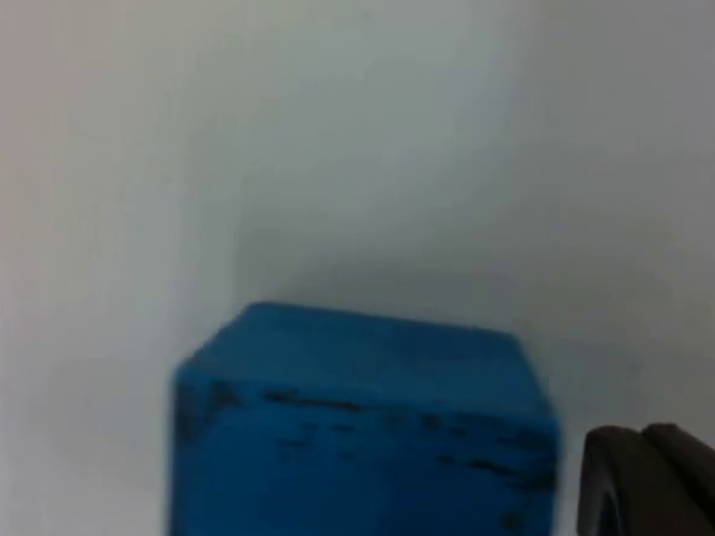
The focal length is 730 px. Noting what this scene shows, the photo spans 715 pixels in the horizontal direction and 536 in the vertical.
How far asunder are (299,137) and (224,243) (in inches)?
0.99

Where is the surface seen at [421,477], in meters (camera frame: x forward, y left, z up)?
(0.090, -0.008, -0.026)

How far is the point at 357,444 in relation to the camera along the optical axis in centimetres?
9.0

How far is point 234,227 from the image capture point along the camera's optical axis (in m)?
0.141

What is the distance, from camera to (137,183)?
0.465 feet

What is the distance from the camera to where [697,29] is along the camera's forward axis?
12.8 centimetres

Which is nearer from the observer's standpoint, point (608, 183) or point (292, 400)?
point (292, 400)

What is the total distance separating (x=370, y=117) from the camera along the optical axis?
136mm

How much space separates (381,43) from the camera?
0.439 ft

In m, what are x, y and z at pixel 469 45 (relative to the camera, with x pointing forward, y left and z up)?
(0.132, -0.020, 0.040)

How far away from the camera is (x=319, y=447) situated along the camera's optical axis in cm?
9.1

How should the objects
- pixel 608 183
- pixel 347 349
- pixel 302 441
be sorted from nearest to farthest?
pixel 302 441, pixel 347 349, pixel 608 183

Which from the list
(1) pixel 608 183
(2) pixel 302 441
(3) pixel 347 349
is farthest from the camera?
(1) pixel 608 183

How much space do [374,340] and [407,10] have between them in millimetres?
60

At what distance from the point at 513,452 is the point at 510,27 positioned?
0.078m

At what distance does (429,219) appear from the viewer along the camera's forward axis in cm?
13.7

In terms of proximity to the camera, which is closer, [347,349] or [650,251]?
[347,349]

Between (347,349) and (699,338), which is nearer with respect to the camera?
(347,349)

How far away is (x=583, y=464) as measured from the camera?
4.74 inches

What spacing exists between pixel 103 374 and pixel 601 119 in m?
0.107

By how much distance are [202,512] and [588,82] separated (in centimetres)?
9.6

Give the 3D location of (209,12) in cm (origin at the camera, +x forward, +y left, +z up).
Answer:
(13.6, 2.7, 4.7)
